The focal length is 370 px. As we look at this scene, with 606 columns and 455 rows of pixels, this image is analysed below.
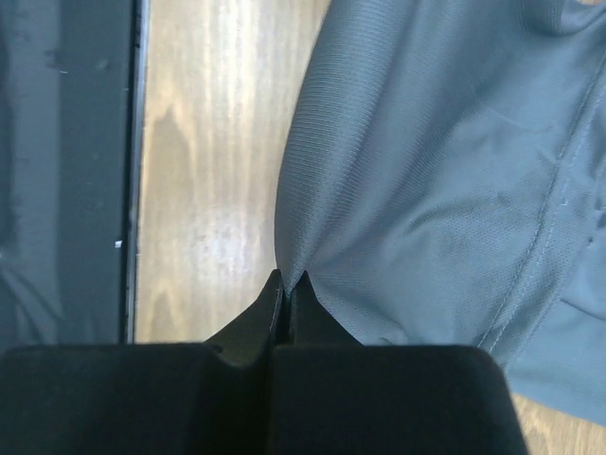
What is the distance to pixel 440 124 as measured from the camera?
0.195 m

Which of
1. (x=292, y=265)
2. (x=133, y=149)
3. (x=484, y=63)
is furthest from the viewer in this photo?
(x=133, y=149)

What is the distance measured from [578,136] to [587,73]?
3.2 centimetres

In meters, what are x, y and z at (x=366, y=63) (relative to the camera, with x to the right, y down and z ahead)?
(0.020, -0.053, 0.118)

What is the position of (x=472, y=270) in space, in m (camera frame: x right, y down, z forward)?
(0.093, 0.023, 0.208)

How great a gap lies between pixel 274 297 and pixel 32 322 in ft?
0.659

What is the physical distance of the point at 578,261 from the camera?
20.3 centimetres

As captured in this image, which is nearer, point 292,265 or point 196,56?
point 292,265

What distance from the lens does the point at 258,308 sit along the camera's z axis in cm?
10.3

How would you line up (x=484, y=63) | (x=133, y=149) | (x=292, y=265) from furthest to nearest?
(x=133, y=149) > (x=484, y=63) > (x=292, y=265)

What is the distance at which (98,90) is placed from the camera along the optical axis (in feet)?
0.683

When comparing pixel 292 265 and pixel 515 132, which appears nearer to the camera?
pixel 292 265

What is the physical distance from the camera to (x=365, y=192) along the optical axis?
0.190 m

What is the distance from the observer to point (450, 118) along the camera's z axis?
0.197 metres

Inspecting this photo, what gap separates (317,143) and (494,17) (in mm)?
138

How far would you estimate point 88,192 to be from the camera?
0.712 feet

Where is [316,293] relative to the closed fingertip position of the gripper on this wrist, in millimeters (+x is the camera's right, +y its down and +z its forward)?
(12, 15, 53)

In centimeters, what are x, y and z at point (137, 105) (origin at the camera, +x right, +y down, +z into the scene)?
(-9.6, -7.0, 21.0)

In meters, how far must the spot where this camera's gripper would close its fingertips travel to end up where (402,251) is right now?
0.086

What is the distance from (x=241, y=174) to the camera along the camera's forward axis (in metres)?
0.215

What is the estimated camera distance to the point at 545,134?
200 millimetres

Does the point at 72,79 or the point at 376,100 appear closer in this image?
the point at 376,100

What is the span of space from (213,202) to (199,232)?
0.020m

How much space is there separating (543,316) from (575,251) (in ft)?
0.130

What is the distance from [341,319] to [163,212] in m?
0.121

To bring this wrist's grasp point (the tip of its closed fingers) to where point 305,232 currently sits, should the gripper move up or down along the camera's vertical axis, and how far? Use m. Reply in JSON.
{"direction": "up", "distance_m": 0.019}

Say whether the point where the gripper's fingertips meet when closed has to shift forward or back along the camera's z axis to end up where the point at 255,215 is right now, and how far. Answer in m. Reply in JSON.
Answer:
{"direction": "forward", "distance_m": 0.069}
